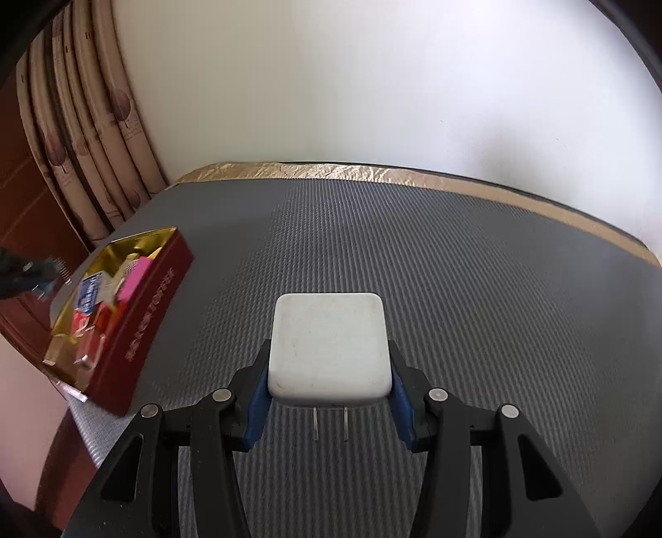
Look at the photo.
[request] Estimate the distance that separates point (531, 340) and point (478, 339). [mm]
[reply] 50 millimetres
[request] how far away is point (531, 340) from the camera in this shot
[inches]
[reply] 6.0 inches
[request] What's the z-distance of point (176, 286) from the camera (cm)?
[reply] 26.1 centimetres
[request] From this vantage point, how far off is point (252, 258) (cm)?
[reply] 28.1 centimetres
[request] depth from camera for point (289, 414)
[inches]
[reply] 6.0 inches
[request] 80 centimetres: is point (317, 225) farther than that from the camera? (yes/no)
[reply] No
